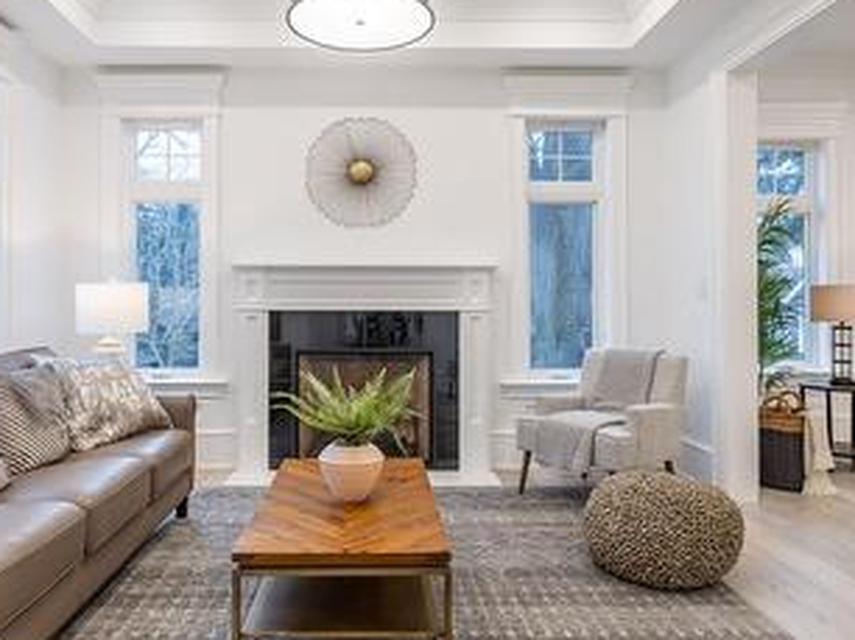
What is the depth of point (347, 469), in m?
2.408
